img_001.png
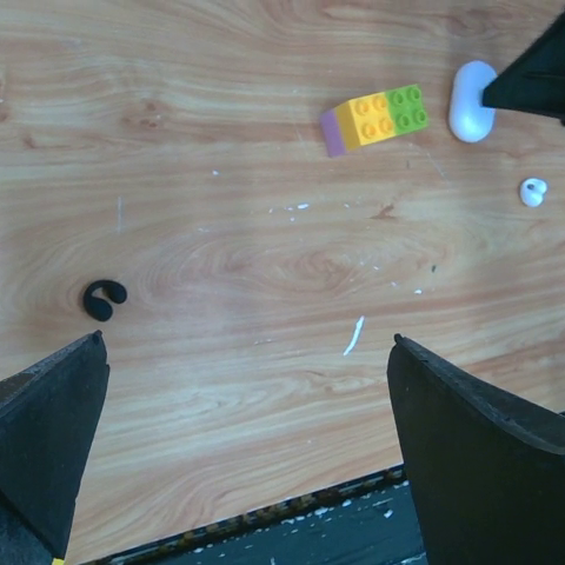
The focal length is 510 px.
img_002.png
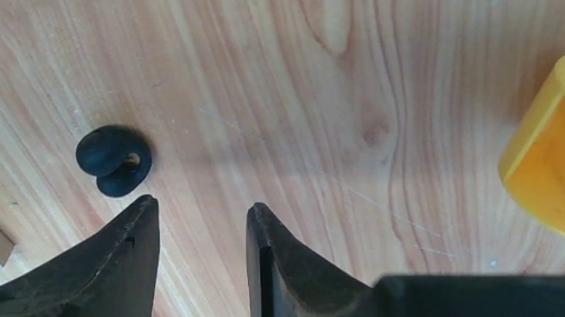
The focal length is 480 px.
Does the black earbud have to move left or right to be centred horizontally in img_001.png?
Right.

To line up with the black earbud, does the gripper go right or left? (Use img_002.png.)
Left.

